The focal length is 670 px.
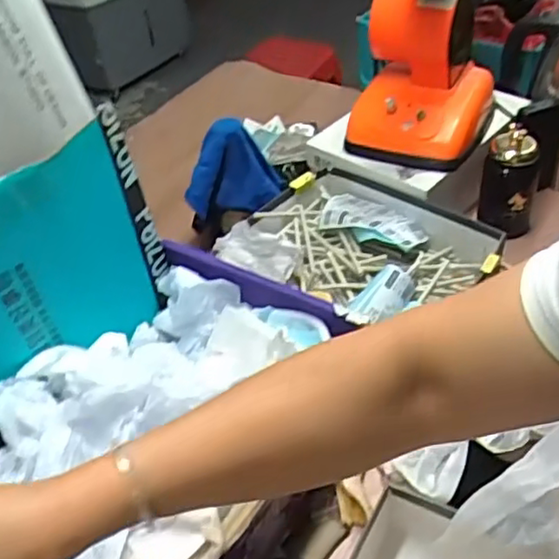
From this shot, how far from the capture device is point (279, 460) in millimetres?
387

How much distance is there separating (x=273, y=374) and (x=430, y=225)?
1.950 feet

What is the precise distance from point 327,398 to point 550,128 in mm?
776

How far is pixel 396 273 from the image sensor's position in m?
0.828

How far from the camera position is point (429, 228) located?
939mm

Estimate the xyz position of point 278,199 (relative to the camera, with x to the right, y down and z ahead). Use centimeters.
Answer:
(-0.1, -11.8, 99.4)

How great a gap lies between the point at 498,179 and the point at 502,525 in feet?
1.726

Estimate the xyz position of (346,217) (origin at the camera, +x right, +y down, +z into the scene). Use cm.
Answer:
(9.4, -8.6, 93.5)

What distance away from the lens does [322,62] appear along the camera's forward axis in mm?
2219

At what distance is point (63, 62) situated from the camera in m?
0.613

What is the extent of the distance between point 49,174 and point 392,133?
1.713 ft

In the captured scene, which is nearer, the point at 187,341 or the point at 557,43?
the point at 187,341

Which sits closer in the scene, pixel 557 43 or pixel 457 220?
pixel 457 220

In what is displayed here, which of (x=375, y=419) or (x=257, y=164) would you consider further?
(x=257, y=164)

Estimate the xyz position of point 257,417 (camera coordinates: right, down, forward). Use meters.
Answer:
(-0.012, 0.079, 0.383)

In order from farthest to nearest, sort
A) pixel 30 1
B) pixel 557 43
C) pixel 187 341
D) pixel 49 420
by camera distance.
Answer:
pixel 557 43
pixel 187 341
pixel 49 420
pixel 30 1

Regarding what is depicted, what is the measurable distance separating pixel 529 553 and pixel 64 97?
0.578 metres

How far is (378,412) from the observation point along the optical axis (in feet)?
1.266

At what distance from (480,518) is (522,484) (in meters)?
0.051

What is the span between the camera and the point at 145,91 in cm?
282.4

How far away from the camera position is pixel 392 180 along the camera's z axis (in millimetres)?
964

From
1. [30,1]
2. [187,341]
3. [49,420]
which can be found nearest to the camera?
[30,1]

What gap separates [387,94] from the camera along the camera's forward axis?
971mm
